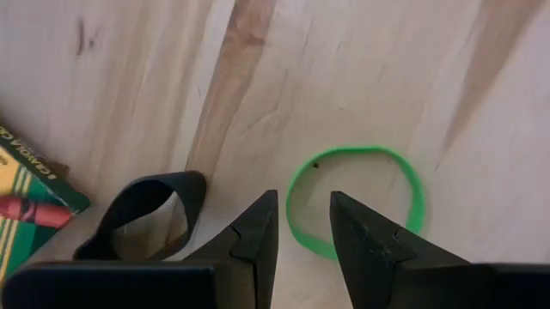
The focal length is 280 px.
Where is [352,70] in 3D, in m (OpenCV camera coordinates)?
(0.031, -0.036, 0.115)

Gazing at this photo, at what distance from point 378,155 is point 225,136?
0.07 meters

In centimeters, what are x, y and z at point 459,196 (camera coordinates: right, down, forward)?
(8.5, 1.8, 12.9)

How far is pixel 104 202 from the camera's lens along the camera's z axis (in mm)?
115

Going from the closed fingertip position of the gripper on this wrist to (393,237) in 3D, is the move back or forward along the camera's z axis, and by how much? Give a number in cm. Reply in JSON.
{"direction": "back", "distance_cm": 4.3}

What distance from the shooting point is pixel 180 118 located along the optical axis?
0.11 meters

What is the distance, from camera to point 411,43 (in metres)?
0.12

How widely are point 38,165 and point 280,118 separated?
0.10 metres

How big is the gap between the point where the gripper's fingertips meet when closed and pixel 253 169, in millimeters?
26

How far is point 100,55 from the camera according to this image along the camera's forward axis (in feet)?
0.35

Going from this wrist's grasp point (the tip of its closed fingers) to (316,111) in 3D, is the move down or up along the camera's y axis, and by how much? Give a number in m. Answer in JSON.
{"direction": "up", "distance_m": 0.038}

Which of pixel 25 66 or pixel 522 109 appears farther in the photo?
pixel 522 109

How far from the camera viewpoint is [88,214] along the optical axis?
0.12 metres

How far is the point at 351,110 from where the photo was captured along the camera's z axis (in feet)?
0.39

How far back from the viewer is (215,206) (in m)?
0.12

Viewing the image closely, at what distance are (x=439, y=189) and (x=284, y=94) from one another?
0.08m

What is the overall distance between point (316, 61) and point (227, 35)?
1.45 inches

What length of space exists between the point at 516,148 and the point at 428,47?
64 millimetres

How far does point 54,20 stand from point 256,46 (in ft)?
0.25

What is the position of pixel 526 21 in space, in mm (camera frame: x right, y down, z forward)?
(106, -58, 117)

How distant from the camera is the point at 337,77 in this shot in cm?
11.5

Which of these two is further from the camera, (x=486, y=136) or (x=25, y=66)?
(x=486, y=136)

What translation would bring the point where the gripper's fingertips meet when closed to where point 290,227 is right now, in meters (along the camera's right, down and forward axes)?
(-0.004, 0.013, 0.015)

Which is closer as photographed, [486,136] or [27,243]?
[27,243]

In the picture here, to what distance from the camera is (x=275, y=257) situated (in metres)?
0.10
